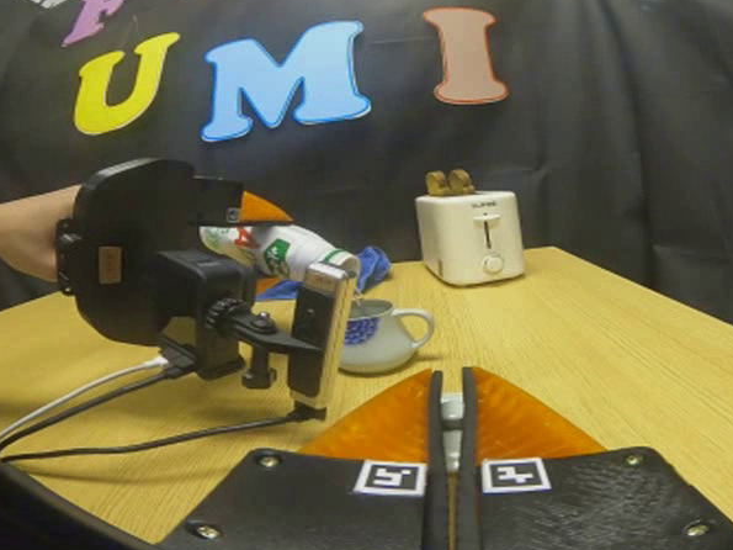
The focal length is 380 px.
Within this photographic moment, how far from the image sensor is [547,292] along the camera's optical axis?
0.469 meters

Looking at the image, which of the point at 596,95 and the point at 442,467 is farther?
the point at 596,95

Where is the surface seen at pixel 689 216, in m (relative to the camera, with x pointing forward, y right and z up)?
(0.494, 0.605, 0.115)

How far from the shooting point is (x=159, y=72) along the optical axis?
0.716 metres

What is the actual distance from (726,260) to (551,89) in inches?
21.56

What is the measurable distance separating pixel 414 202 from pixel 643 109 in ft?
1.789

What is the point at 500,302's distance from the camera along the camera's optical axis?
46.9cm

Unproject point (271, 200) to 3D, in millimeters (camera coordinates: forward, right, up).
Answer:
(778, -210, 178)

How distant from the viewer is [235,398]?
0.305m

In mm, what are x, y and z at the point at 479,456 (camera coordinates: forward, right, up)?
(79, 26, -52)

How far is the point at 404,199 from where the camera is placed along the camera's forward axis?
75.0 centimetres

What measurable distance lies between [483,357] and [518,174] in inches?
21.18

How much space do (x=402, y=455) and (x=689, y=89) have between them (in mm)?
795

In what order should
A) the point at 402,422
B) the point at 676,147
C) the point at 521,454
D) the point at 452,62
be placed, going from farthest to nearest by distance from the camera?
1. the point at 452,62
2. the point at 676,147
3. the point at 402,422
4. the point at 521,454

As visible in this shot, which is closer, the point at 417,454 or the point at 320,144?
the point at 417,454

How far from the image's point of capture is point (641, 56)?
456 millimetres

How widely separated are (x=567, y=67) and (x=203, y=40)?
0.887 meters

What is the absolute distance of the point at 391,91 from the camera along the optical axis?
0.681 m

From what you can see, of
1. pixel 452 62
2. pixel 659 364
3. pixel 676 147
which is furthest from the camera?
pixel 452 62

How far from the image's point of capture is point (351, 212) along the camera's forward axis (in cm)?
76.9

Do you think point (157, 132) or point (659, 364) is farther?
point (157, 132)

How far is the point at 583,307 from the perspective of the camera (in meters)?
0.396

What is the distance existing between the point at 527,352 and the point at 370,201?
20.66 inches
